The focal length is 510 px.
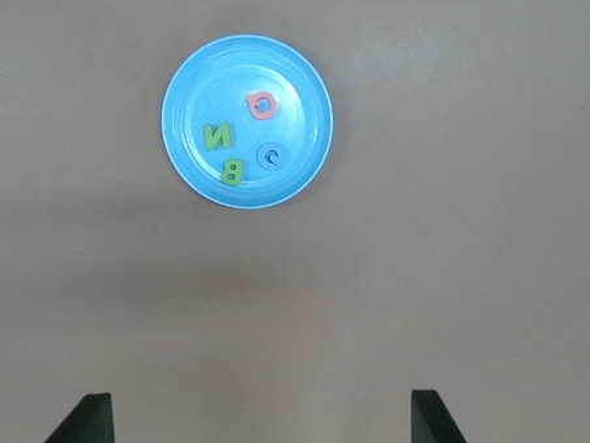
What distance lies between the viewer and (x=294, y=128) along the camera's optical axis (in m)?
0.60

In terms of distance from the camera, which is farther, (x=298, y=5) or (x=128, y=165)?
(x=128, y=165)

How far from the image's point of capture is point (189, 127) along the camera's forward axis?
1.976ft

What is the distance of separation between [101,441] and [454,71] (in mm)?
564

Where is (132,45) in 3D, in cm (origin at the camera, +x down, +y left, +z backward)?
(-20.7, 19.1, -59.0)

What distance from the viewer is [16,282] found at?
651 mm

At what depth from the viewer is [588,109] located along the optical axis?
0.60 metres

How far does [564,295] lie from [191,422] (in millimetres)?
520

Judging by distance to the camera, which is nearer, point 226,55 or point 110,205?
point 226,55

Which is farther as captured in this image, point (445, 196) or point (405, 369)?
point (405, 369)

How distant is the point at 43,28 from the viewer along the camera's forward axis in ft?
1.93

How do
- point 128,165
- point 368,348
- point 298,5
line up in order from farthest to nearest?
point 368,348 → point 128,165 → point 298,5

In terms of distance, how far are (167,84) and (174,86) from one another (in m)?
0.03

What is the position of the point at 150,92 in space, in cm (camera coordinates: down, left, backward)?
(-15.4, 17.2, -60.0)

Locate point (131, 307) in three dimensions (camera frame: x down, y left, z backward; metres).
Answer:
(0.112, 0.213, -0.656)

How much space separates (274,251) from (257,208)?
2.69 inches

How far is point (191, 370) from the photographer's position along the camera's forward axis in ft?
2.21

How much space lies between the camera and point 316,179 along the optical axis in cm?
61.9

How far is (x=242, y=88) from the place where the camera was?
0.59 m

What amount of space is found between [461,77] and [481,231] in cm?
19.0

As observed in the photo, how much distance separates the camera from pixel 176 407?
0.68 meters

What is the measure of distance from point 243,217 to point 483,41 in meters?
0.35

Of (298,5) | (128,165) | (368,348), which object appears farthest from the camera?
(368,348)
